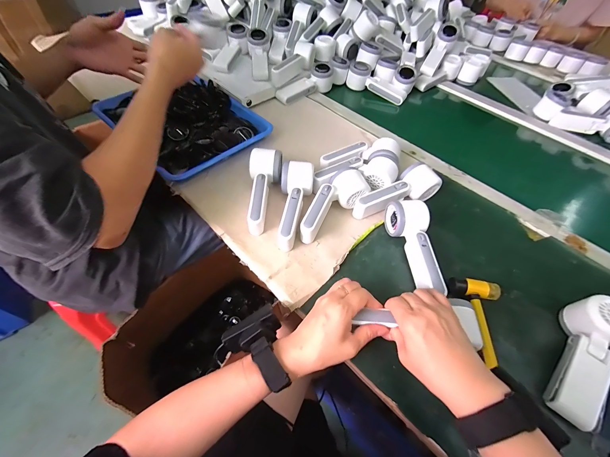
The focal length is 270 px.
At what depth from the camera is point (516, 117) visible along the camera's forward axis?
765 mm

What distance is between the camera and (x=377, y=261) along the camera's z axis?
1.409 feet

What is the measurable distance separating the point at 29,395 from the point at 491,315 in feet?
4.435

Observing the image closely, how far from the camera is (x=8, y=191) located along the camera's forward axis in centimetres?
25.6

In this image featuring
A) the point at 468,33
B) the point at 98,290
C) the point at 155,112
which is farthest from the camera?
the point at 468,33

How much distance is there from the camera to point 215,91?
643 millimetres

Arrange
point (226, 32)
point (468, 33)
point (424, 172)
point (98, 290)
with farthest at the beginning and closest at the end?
point (468, 33)
point (226, 32)
point (98, 290)
point (424, 172)

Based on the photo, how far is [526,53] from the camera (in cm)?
92.2

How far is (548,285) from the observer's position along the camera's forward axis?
42.1cm

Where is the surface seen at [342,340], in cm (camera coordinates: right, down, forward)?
(4.2, 12.5, 30.0)

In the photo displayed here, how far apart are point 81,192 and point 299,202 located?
0.274m

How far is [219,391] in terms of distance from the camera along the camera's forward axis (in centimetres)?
29.0

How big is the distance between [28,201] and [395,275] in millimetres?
448

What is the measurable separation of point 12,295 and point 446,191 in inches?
54.32

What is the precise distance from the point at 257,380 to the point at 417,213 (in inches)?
13.00

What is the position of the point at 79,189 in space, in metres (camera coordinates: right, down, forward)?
(-0.244, -0.042, 0.290)

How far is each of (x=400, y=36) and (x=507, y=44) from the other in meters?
0.434

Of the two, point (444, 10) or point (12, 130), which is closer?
point (12, 130)

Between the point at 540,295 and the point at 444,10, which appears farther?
the point at 444,10

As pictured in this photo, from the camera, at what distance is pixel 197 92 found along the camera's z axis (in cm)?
62.7

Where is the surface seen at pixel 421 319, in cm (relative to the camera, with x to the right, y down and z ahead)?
(11.9, 9.2, 27.4)

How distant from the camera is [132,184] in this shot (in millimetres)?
346
